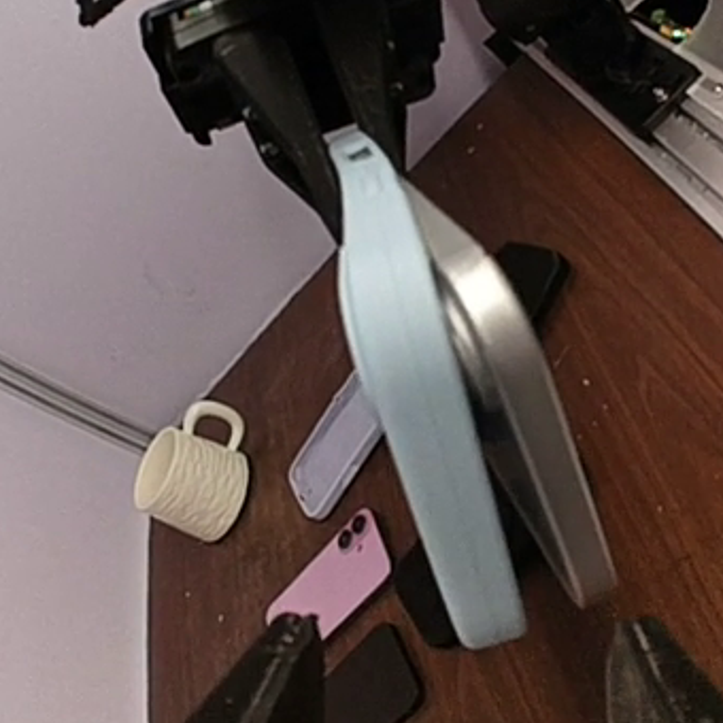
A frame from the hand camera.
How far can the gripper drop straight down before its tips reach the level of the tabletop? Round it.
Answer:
25 cm
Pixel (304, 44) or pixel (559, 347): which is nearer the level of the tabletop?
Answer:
pixel (559, 347)
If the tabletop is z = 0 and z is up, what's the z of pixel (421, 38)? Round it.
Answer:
24 cm
